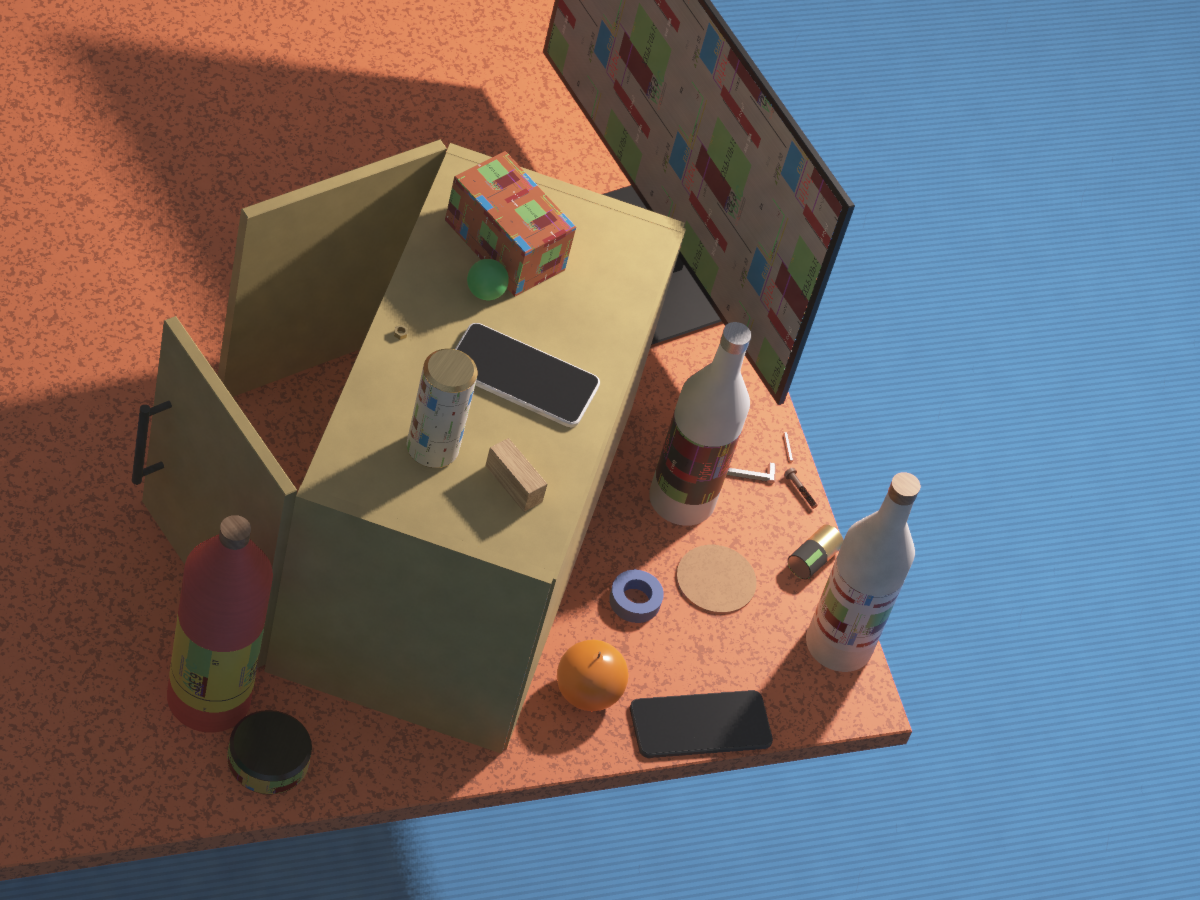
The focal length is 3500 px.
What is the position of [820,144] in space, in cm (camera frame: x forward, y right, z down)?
(525.0, 33.0, -45.8)

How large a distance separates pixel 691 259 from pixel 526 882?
896 mm

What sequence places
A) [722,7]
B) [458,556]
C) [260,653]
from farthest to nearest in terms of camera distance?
[722,7], [260,653], [458,556]

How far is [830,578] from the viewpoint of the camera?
3.739 metres

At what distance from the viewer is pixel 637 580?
12.535 ft

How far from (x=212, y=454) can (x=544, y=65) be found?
0.914 m

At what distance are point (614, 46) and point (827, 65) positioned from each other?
1.395m

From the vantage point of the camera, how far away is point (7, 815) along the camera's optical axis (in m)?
3.536

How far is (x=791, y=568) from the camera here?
12.729 feet

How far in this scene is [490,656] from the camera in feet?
11.644

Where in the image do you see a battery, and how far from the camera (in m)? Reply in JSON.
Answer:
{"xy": [815, 551], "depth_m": 3.866}

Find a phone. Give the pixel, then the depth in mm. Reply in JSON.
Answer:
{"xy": [528, 375], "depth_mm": 3561}

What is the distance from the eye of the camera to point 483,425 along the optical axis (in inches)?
138.75

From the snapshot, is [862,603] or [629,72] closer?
[862,603]

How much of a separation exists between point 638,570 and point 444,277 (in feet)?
1.379

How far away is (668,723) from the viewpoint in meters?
3.729

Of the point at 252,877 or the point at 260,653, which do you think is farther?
the point at 252,877

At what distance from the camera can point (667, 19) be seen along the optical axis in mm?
3866

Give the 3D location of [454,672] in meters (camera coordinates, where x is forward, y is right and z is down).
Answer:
(3.589, -0.149, 0.228)
